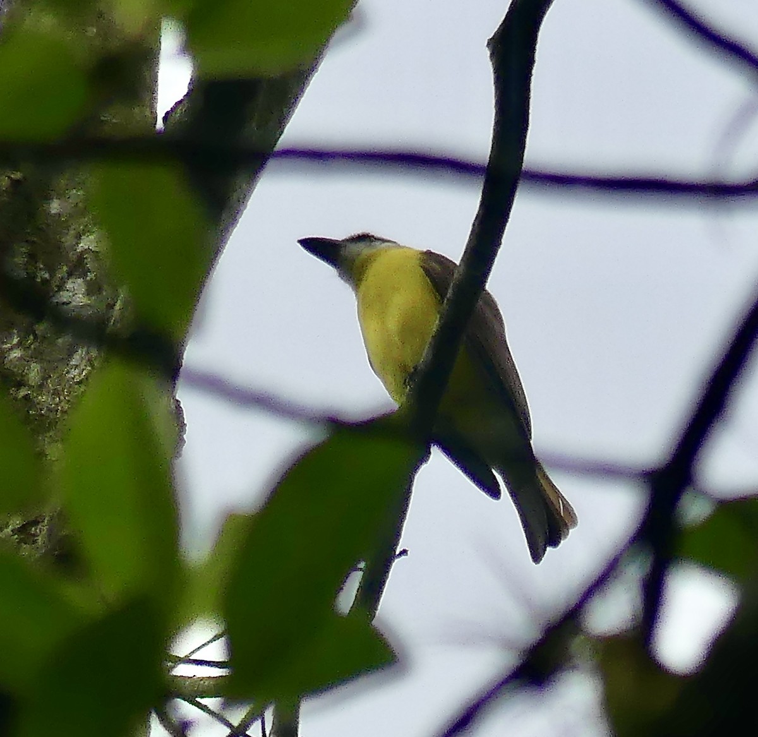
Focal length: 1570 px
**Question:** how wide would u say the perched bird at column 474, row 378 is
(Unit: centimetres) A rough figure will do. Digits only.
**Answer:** 6

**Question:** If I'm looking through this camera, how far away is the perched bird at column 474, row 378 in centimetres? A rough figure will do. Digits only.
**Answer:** 73

